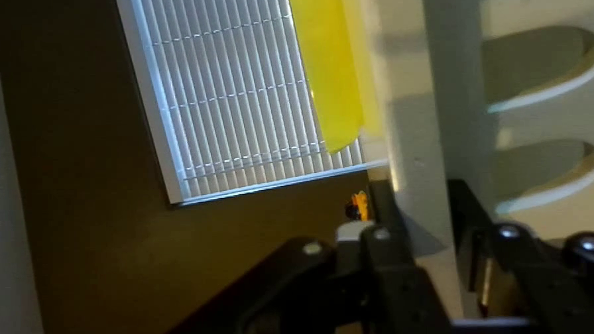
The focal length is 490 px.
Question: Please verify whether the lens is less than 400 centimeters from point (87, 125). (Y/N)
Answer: Y

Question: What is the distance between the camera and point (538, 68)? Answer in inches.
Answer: 6.2 inches

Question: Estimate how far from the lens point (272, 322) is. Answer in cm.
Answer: 10.0 centimeters

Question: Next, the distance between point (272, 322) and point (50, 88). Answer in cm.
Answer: 233.3 centimeters

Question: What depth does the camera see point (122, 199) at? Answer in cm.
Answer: 221.1 centimeters

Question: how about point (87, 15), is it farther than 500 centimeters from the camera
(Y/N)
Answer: N

